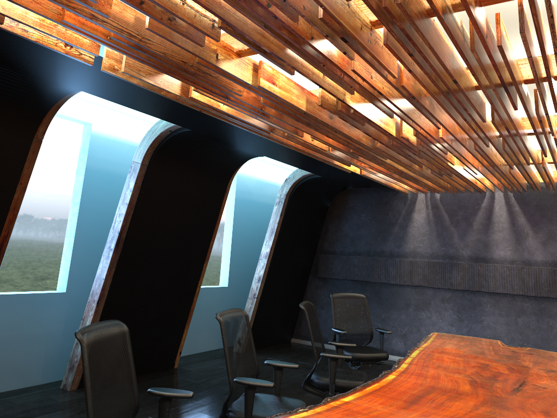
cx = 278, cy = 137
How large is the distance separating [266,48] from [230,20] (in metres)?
0.36

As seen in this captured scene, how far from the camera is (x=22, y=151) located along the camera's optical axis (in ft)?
15.0

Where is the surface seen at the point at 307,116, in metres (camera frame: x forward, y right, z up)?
(4.34, 0.26, 0.19)

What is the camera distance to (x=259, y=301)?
836 centimetres

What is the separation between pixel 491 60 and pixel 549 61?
0.50 m

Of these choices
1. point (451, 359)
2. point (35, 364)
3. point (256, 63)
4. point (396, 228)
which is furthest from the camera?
point (396, 228)

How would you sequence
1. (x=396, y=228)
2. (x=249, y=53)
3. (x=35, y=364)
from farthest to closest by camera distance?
1. (x=396, y=228)
2. (x=35, y=364)
3. (x=249, y=53)

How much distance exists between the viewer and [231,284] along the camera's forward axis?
29.1 ft

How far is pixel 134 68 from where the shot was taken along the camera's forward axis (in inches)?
140

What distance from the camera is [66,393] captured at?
545 cm

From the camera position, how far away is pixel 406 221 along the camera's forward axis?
884 cm

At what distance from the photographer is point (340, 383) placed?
4.44m

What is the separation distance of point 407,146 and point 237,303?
5.31 metres

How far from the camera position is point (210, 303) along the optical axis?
834 cm

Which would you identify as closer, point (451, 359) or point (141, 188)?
point (451, 359)

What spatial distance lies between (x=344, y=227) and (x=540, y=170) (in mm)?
4123

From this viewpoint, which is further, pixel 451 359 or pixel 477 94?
pixel 451 359

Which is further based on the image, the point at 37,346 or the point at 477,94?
the point at 37,346

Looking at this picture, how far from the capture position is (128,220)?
576 cm

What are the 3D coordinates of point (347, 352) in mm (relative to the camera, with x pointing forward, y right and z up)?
(5857, 852, -2638)

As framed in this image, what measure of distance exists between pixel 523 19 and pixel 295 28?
1223mm

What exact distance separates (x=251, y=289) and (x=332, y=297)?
7.74 feet

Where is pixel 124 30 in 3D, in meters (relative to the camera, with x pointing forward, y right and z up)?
(2.89, -0.93, 0.65)
